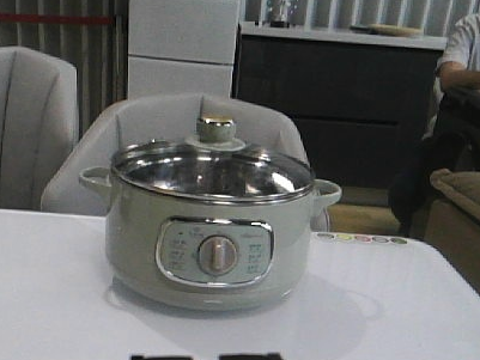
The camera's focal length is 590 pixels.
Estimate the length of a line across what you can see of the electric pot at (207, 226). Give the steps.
Physical size ≈ 17.8 cm
Edge pixels: (206, 309), (211, 151)
Size in pixels = √((211 - 206)² + (309 - 151)²) = 158 px
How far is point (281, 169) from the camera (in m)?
0.68
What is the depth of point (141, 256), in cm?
62.5
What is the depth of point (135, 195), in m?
0.61
